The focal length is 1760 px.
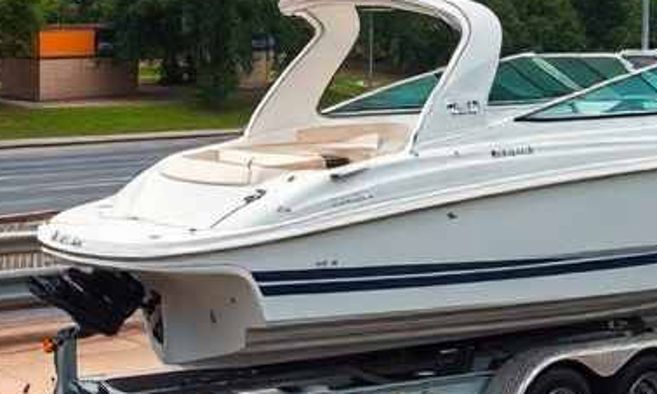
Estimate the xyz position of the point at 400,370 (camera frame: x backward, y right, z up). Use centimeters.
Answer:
(-1322, 54, -130)

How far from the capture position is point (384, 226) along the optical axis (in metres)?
12.2

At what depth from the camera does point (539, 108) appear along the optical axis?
13240 mm

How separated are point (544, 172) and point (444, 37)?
125ft

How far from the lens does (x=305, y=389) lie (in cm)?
1278

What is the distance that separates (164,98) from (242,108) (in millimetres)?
3767

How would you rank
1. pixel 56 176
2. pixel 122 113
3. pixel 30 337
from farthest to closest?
pixel 122 113, pixel 56 176, pixel 30 337

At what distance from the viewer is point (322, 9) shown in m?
14.6

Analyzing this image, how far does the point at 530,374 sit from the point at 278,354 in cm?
184

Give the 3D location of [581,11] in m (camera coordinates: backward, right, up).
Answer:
(-68.46, 9.93, 7.31)

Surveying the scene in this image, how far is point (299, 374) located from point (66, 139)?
143ft

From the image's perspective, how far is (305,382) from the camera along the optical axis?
41.8ft

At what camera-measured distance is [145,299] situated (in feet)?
41.2

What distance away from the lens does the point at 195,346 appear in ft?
40.3

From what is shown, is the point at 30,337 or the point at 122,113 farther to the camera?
the point at 122,113

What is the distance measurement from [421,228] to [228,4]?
54.8 metres

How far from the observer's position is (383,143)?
14023 millimetres

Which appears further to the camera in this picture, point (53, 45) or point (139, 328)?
point (53, 45)

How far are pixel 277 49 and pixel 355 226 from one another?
57.3 metres

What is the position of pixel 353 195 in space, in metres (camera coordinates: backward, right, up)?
(-12.11, 0.17, 0.01)

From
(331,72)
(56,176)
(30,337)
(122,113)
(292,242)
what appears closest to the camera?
(292,242)

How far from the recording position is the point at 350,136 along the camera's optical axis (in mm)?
14520

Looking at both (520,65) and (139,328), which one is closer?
(520,65)
